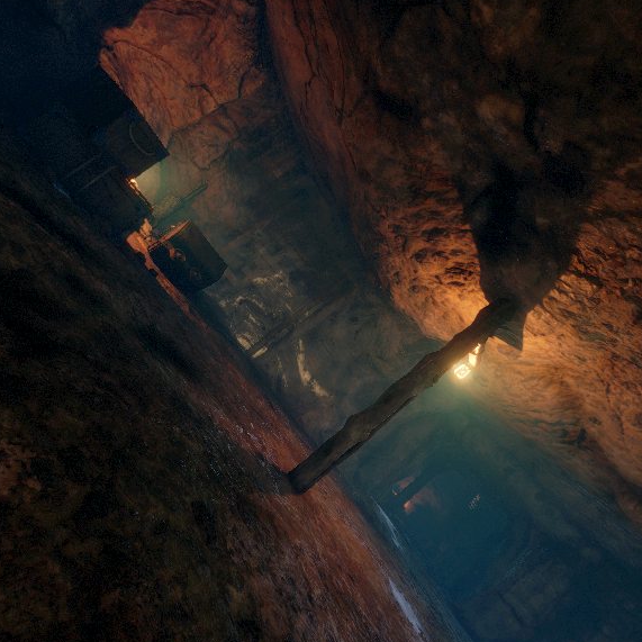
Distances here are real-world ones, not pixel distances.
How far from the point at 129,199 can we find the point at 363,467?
43.4 ft

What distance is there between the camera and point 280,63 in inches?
334

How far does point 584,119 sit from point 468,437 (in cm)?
1398

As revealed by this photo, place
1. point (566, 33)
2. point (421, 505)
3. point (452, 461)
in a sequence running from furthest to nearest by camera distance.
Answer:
1. point (421, 505)
2. point (452, 461)
3. point (566, 33)

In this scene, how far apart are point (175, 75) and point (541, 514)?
1810cm

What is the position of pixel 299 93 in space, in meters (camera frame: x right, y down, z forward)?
(-0.52, -5.43, 8.49)

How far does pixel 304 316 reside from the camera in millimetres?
11620

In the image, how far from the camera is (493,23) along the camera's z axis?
316 centimetres

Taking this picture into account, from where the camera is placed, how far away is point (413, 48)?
4145mm

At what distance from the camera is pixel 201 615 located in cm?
198

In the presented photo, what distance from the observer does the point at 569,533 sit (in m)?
12.6

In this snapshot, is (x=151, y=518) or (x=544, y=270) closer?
(x=151, y=518)

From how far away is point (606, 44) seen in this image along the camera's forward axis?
8.77ft

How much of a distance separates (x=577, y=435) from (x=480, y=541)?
53.2ft

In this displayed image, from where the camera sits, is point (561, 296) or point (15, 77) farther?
point (15, 77)

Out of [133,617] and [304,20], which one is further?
[304,20]

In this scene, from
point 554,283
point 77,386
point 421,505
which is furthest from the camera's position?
point 421,505

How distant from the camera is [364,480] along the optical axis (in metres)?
15.1

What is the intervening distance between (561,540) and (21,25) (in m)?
19.9

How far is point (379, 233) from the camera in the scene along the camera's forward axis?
788cm

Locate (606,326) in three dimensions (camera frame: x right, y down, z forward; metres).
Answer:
(3.97, 0.08, 5.05)

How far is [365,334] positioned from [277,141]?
22.6ft

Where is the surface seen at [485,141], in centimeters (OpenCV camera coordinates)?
(205, -225, 448)
